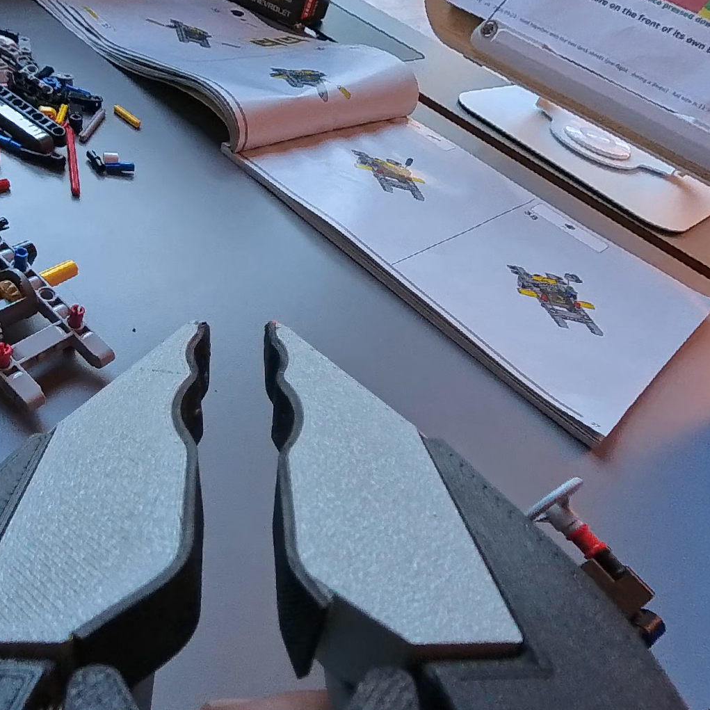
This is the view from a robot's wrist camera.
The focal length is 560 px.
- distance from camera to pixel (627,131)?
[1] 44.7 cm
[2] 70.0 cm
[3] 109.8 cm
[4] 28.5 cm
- [1]
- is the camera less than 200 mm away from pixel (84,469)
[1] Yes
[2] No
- [1]
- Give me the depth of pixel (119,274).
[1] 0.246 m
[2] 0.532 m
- [1]
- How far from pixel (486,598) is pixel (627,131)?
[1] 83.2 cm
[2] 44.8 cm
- [2]
